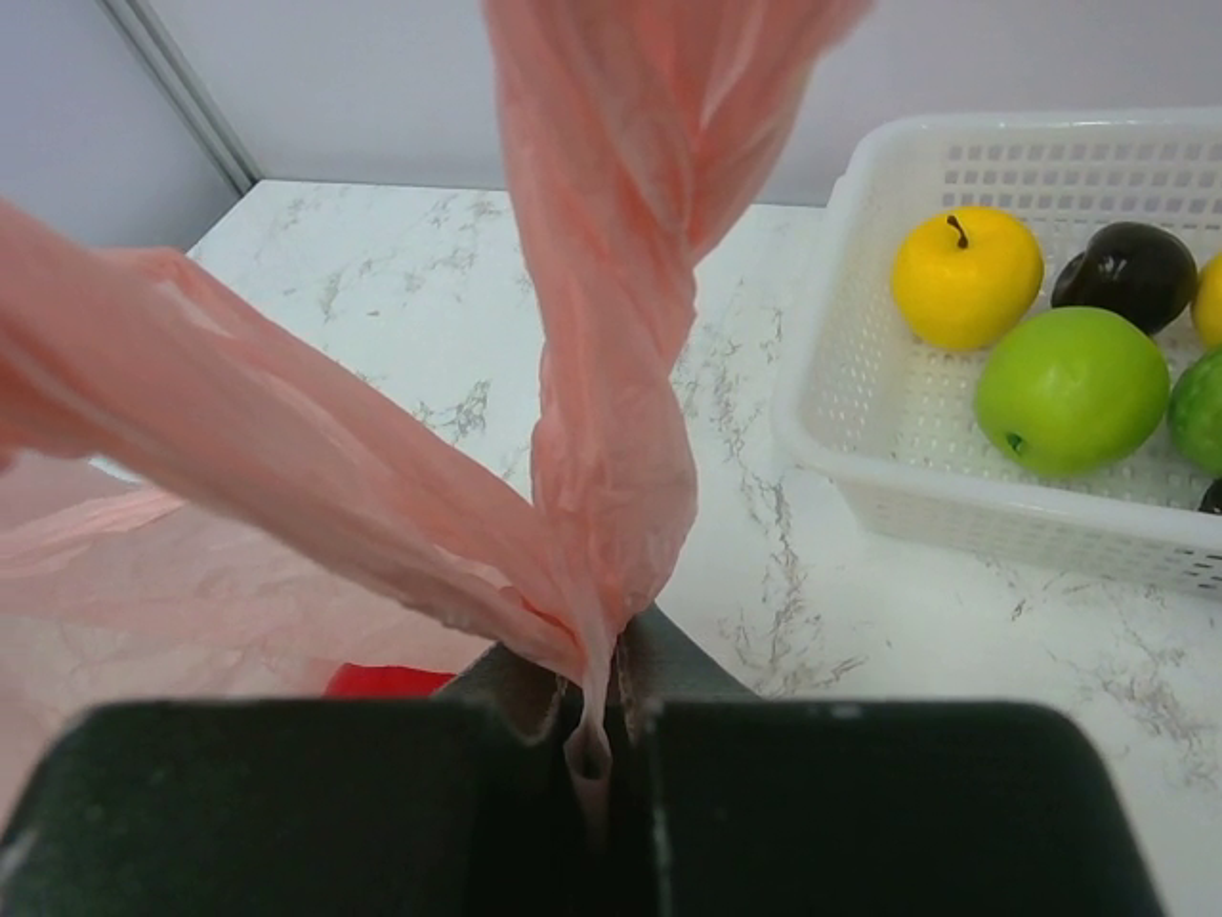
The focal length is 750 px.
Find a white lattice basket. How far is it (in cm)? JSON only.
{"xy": [871, 409], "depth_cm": 42.0}
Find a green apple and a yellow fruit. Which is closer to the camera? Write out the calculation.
Green apple: pixel (1075, 386), depth: about 33.6 cm
Yellow fruit: pixel (969, 266), depth: about 40.3 cm
Compare the depths: 33.6 < 40.3
Closer: green apple
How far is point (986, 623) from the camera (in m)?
0.36
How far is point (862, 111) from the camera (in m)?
0.52
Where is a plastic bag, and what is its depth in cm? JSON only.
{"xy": [646, 109], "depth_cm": 7.4}
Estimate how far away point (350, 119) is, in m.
0.73
